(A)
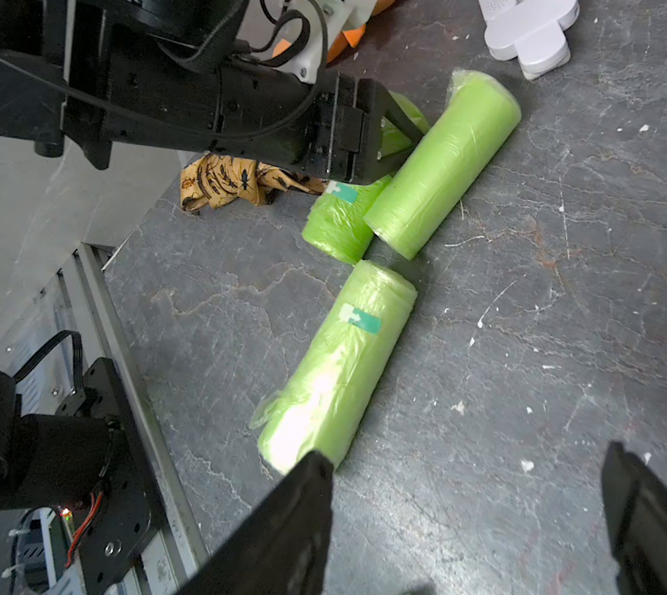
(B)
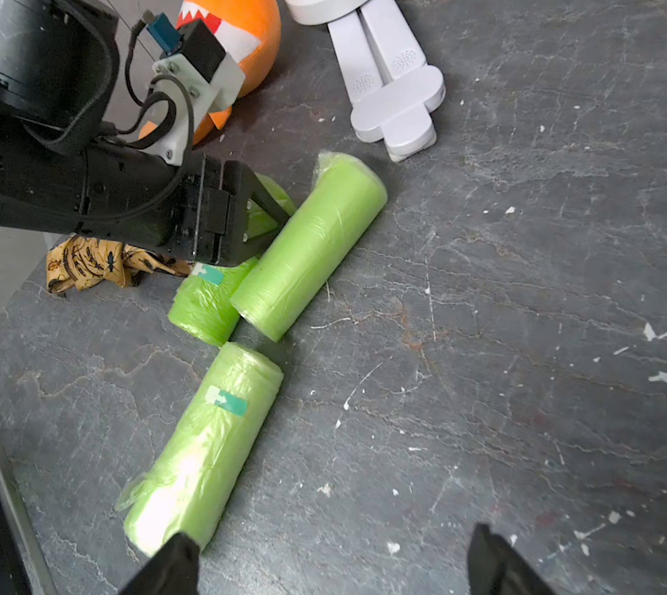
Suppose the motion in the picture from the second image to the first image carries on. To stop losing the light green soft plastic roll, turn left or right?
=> Right
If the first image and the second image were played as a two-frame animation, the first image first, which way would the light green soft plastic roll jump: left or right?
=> Left
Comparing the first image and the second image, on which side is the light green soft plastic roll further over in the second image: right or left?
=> Left
